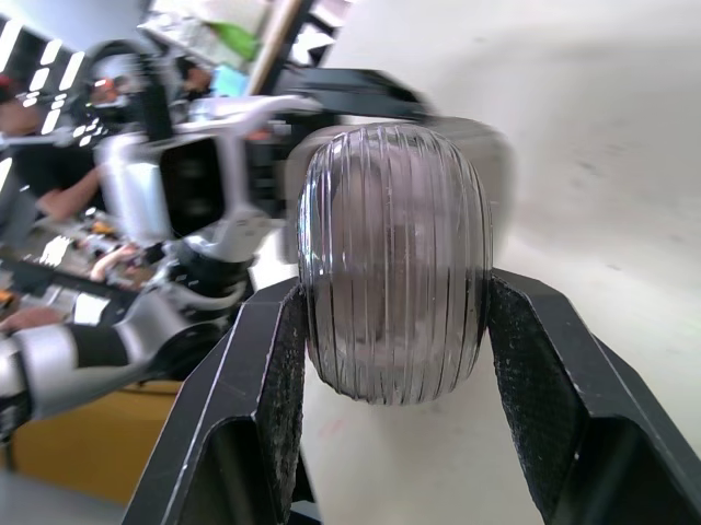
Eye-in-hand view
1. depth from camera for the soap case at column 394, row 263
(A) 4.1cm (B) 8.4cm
B
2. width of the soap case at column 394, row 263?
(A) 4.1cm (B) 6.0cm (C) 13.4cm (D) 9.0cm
A
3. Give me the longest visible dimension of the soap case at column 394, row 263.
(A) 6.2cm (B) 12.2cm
A
